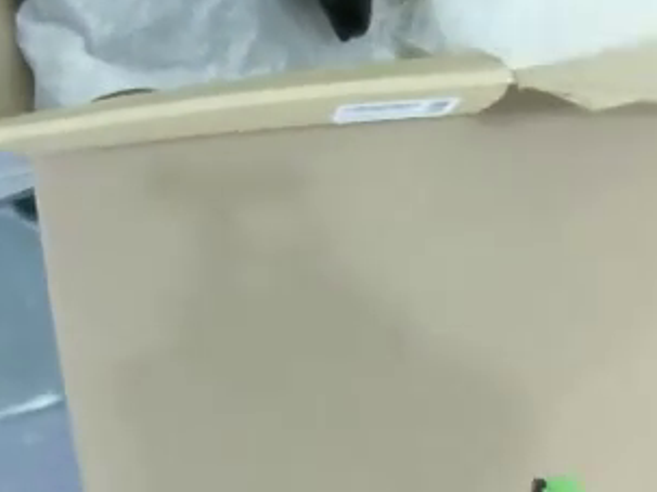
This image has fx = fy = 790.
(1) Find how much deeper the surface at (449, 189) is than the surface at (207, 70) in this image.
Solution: 2.9 in.
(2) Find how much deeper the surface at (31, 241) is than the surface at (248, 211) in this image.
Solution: 20.2 in.
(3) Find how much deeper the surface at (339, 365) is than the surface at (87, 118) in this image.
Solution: 5.2 in.
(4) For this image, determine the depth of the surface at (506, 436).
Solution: 16.4 in.
